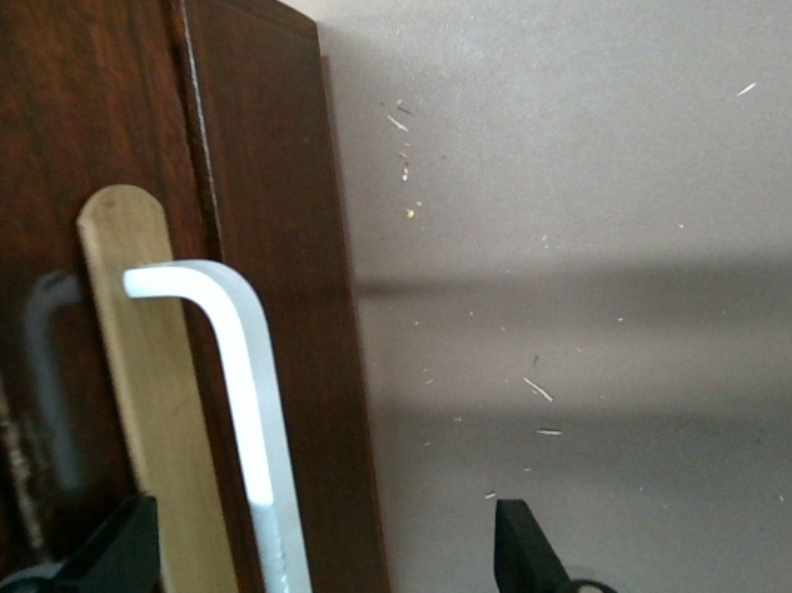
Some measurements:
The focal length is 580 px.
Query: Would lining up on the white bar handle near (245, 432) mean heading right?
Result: No.
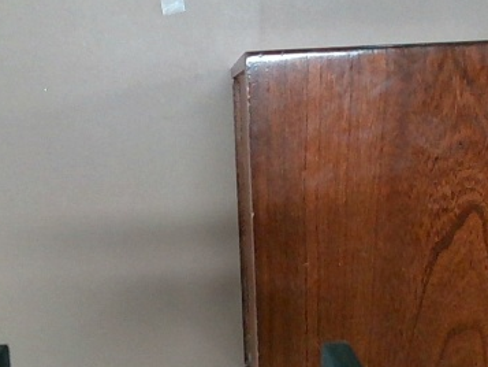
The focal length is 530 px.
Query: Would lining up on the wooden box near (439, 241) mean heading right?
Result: Yes.
